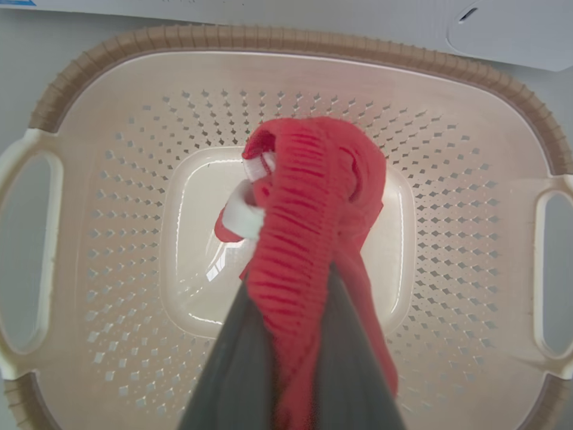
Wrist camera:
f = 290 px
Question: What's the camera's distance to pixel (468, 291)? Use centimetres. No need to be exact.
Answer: Approximately 24 cm

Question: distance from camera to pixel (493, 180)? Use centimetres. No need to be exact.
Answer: Approximately 22 cm

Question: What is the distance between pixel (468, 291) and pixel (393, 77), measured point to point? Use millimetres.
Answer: Approximately 186 mm

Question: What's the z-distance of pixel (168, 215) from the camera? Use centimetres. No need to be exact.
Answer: Approximately 28 cm

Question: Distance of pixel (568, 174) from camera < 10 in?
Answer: Yes

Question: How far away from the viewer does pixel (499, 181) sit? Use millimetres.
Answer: Approximately 212 mm

